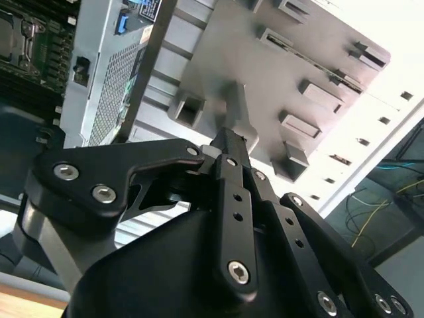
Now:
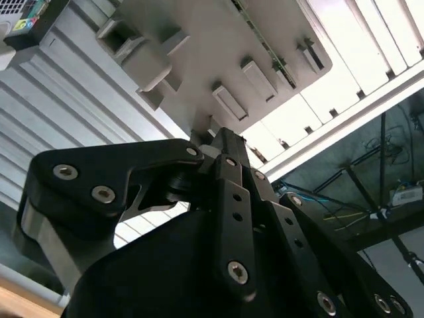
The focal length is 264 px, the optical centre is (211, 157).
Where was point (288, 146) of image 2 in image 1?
[368, 142]
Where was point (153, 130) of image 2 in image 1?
hidden
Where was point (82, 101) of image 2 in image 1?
hidden
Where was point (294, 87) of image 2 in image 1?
[360, 92]
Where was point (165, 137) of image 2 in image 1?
hidden
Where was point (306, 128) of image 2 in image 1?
[381, 119]
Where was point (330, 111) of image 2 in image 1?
[402, 95]
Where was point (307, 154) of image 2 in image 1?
[390, 143]
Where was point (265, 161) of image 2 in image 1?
[349, 163]
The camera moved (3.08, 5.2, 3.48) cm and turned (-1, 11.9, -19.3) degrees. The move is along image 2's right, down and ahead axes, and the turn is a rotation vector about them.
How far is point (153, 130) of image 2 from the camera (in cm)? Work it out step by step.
In image 1: hidden, so can't triangulate
Depth ≈ 38.7 cm
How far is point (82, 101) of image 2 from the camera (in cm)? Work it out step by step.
In image 1: hidden, so can't triangulate
Depth ≈ 36.7 cm
